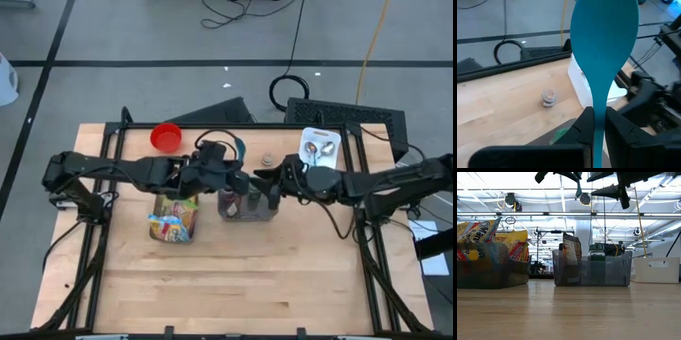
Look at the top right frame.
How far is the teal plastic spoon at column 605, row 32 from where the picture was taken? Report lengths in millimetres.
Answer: 81 mm
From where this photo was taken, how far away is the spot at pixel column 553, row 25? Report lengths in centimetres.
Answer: 227.2 cm
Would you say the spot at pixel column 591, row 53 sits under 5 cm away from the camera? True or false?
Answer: False
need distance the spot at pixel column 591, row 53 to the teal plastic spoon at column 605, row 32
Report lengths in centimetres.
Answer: 1.4 cm
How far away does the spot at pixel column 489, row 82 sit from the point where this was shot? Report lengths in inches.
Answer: 17.3 in
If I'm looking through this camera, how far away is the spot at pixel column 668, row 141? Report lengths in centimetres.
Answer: 11.5 cm
